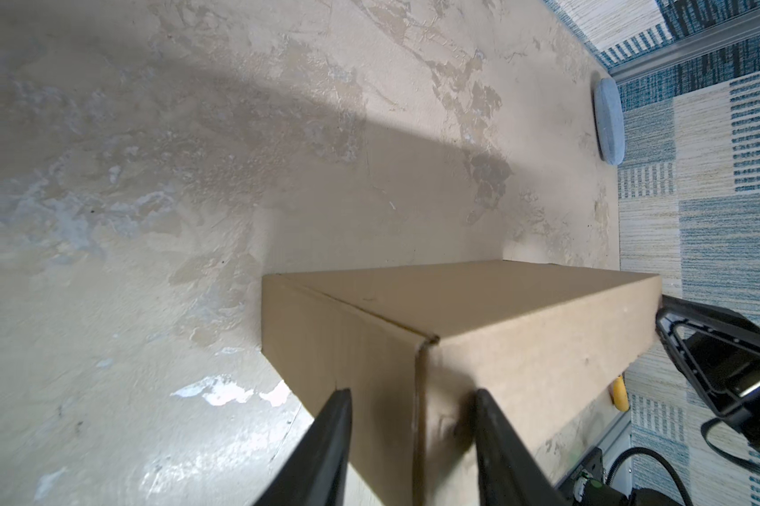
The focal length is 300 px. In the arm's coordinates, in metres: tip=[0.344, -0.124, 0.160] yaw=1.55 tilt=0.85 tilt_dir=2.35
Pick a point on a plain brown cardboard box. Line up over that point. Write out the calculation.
Plain brown cardboard box: at (413, 336)
Where the gripper would land: (407, 407)
Error right in the picture ~ -0.006 m, after correcting for the viewing angle (in raw pixels, the point is right of the landing spot)
Error up in the picture ~ 0.023 m
Picture right, in the arm's axes = (cos(yaw), sin(yaw)) = (cos(1.55), sin(1.55)) = (0.021, 1.000)
Picture up, in the arm's axes = (-sin(yaw), cos(yaw)) = (-1.000, 0.021)
Move = error right * picture right + error up * picture up = -0.006 * (0.021, 1.000) + 0.023 * (-1.000, 0.021) = (-0.023, -0.006) m
Goal = tip + move = (0.344, -0.124) + (-0.023, -0.006) = (0.321, -0.130) m
Length of the move = sqrt((-0.023)**2 + (-0.006)**2) = 0.024 m
Already lined up (within 0.02 m)? 0.024 >= 0.02, so no
